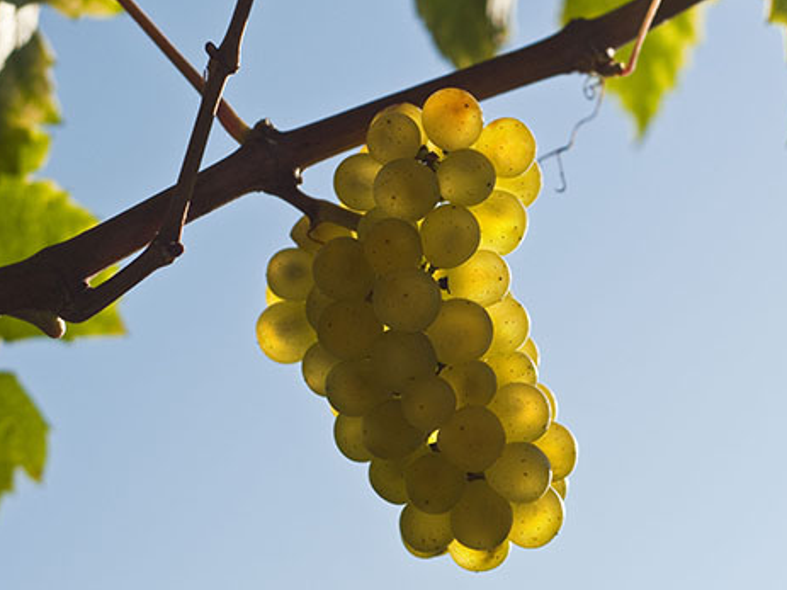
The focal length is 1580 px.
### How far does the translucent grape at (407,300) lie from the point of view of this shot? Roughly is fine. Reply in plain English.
Roughly 36cm.

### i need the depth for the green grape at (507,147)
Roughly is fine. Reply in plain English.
Around 39cm.

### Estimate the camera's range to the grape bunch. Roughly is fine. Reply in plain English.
About 37cm.

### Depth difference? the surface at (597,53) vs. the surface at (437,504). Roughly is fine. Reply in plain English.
That's about 6cm.

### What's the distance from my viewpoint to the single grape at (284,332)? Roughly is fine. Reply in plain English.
39cm or so.

